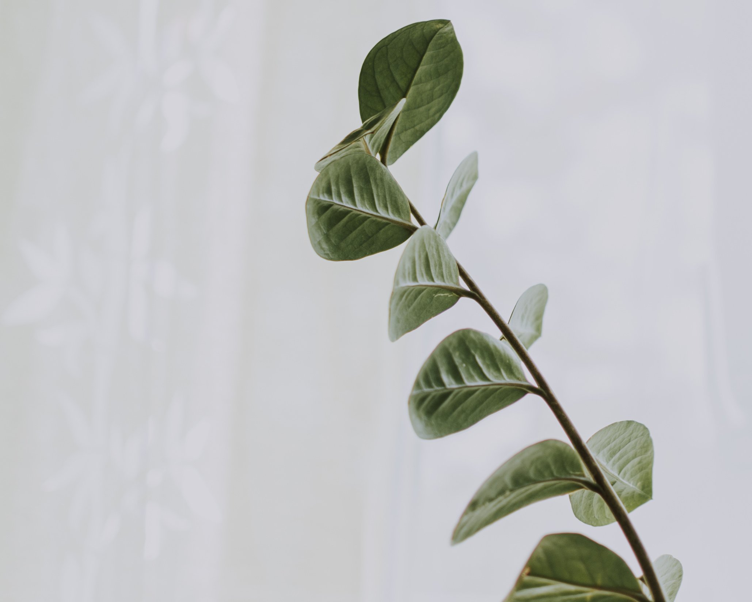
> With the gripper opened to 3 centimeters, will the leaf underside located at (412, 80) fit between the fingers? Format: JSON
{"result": false}
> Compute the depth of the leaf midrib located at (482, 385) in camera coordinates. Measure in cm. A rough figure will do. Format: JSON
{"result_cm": 31}
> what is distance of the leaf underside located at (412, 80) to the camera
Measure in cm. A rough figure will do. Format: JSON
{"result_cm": 34}
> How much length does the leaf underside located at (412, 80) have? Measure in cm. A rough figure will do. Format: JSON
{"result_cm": 7}
